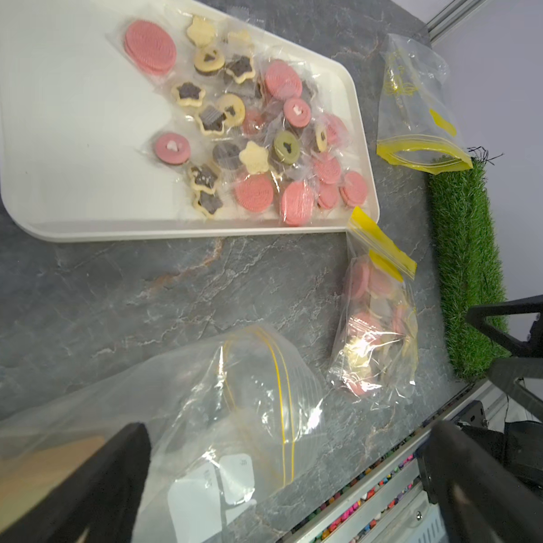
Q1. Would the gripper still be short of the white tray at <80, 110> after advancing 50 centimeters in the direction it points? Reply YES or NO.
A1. NO

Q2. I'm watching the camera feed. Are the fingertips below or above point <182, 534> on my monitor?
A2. above

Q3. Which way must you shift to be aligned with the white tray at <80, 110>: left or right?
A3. left

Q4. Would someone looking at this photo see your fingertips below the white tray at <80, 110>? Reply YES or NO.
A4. YES

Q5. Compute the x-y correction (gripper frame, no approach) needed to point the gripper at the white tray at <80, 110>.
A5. 16.2 centimeters to the left / 8.3 centimeters up

